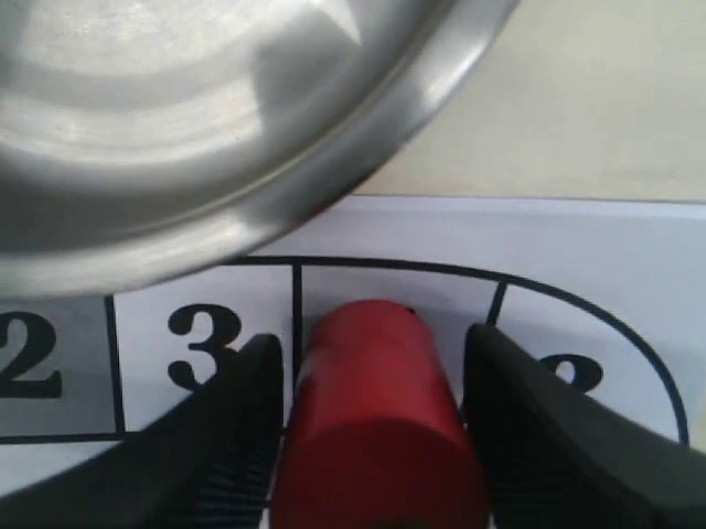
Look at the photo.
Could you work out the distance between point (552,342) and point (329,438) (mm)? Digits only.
77
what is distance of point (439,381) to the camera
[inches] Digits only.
4.0
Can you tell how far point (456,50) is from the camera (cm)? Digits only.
8.0
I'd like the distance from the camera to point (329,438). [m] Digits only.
0.081
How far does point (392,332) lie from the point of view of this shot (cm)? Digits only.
11.6
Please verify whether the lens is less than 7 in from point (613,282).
yes
